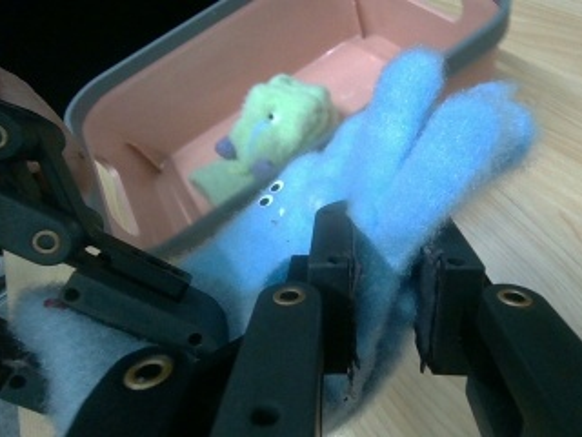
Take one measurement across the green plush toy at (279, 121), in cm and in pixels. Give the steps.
Physical size ≈ 12.1 cm
Endpoints: (191, 180), (327, 89)
Size in pixels = √((327 − 191)² + (180 − 89)²) = 164 px
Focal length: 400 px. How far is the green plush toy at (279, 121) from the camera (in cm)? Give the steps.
Distance = focal length × physical size ÷ size in pixels = 400 × 12.1 ÷ 164 = 29.5 cm
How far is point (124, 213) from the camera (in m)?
0.270
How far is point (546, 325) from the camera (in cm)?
6.1
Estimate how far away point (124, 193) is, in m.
0.280
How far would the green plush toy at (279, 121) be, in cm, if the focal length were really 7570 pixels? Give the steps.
Distance = focal length × physical size ÷ size in pixels = 7570 × 12.1 ÷ 164 = 558.5 cm
